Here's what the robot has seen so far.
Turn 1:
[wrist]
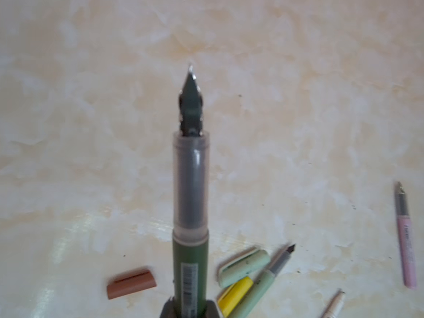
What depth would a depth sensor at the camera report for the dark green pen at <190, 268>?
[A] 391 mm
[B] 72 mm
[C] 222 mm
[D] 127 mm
B

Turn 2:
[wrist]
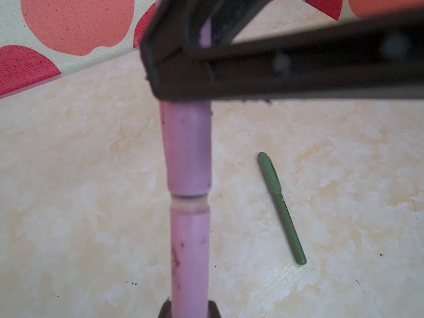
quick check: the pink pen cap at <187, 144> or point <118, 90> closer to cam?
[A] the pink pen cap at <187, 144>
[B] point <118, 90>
A

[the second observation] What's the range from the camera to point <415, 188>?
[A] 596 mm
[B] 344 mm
B

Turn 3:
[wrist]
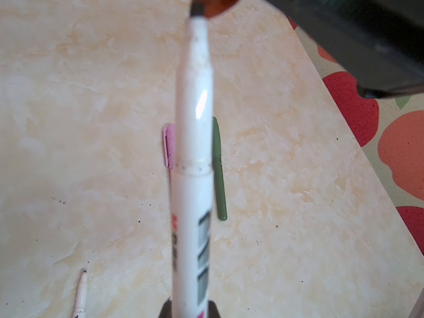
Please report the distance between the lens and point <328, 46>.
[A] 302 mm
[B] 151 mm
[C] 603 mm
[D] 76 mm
D

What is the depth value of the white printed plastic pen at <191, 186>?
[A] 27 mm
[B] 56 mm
B

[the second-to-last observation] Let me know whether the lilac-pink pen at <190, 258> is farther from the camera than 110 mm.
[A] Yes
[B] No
B

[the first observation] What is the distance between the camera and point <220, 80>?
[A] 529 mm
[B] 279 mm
B

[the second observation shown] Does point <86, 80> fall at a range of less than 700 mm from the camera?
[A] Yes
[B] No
A

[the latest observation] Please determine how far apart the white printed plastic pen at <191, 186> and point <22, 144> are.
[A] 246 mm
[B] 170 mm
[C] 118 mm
A

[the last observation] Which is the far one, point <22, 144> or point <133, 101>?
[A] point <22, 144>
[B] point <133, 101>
B

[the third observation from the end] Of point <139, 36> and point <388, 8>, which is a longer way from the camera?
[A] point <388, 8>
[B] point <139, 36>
A

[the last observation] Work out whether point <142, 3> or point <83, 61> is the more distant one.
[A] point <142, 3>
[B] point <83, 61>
A

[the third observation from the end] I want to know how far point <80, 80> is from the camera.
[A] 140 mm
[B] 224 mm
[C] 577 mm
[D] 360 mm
B

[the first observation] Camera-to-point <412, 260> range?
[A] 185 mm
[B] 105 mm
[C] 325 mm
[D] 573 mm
C

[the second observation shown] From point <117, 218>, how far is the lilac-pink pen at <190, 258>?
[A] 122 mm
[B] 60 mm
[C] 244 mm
C

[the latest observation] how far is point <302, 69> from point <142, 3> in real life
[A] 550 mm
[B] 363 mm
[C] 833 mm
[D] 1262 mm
B

